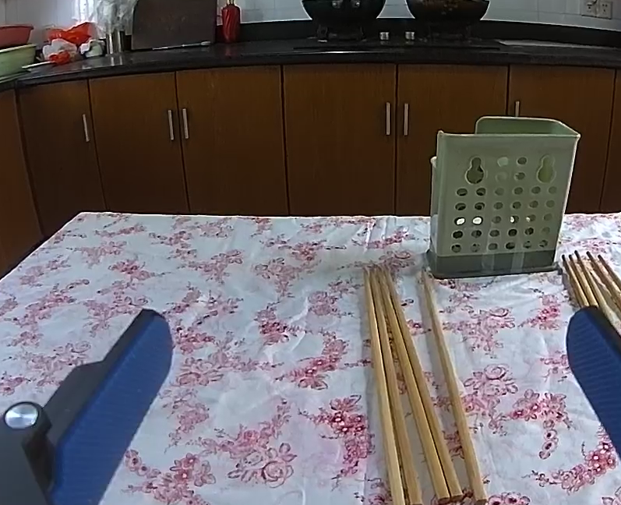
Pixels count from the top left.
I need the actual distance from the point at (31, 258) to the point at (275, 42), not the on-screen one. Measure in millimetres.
1467
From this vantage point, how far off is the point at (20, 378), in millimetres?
311
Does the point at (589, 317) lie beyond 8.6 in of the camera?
no
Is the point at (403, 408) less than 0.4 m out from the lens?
yes
